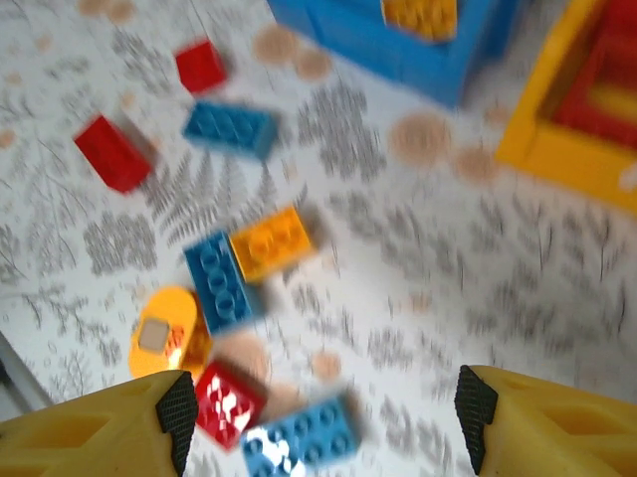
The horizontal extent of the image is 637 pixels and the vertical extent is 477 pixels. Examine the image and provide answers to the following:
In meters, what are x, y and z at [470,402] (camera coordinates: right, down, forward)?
(0.033, 0.037, 0.086)

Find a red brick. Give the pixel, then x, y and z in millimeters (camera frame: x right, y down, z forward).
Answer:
(227, 402), at (-57, 100, 234)

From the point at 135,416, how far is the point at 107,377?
0.251 meters

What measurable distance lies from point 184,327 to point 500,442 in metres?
0.203

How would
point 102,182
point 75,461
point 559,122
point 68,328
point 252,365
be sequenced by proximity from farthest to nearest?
1. point 102,182
2. point 68,328
3. point 252,365
4. point 559,122
5. point 75,461

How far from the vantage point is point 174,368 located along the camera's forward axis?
233 millimetres

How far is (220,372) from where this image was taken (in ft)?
0.808

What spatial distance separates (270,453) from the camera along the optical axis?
218mm

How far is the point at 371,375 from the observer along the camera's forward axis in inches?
9.26

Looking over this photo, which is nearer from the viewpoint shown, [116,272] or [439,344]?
[439,344]

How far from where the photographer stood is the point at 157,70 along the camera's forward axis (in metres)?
0.340

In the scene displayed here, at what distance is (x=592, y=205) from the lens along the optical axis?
0.229 m

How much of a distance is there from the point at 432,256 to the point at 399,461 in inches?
4.77

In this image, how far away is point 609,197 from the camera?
201 mm

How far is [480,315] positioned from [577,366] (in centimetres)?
5.6

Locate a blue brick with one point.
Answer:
(304, 437)

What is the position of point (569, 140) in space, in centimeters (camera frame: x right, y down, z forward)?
(12.9, -5.1, 19.9)

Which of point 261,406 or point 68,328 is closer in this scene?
point 261,406

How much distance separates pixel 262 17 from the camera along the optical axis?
1.072 ft
